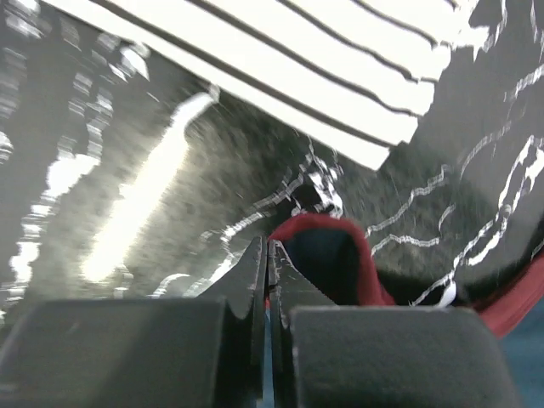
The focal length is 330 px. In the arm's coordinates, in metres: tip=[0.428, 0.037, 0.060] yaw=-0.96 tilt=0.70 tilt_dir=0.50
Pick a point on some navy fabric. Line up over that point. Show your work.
Navy fabric: pixel (524, 343)
Where the gripper would land: (262, 225)
Offset right in the image ~ 0.015 m
Offset up in the image ~ 0.026 m, ignoring height (the point only appears below the landing spot because of the viewpoint)
Image right, in the arm's axes = (cos(yaw), sin(yaw)) = (cos(-0.96), sin(-0.96)) = (0.574, -0.819)
Image up, in the arm's axes = (-sin(yaw), cos(yaw)) = (0.819, 0.574)
Move = offset right * image right + offset up * image up = 0.015 * (0.574, -0.819) + 0.026 * (0.819, 0.574) = (0.030, 0.003) m
Goal = tip + move = (0.428, 0.037) + (0.030, 0.003) = (0.458, 0.040) m
Distance to move = sqrt(0.030**2 + 0.003**2) = 0.030 m
Already lined up (within 0.02 m)? 0.030 >= 0.02, so no
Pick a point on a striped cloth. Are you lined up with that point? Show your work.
Striped cloth: pixel (346, 71)
Where the gripper would land: (262, 225)
Offset right in the image ~ 0.037 m
Offset up in the image ~ 0.081 m
Image right, in the arm's axes = (cos(yaw), sin(yaw)) = (cos(-0.96), sin(-0.96)) = (0.574, -0.819)
Image up, in the arm's axes = (-sin(yaw), cos(yaw)) = (0.819, 0.574)
Move = offset right * image right + offset up * image up = 0.037 * (0.574, -0.819) + 0.081 * (0.819, 0.574) = (0.088, 0.016) m
Goal = tip + move = (0.428, 0.037) + (0.088, 0.016) = (0.516, 0.053) m
Distance to move = sqrt(0.088**2 + 0.016**2) = 0.089 m
Lined up (within 0.02 m)? 0.089 >= 0.02, so no
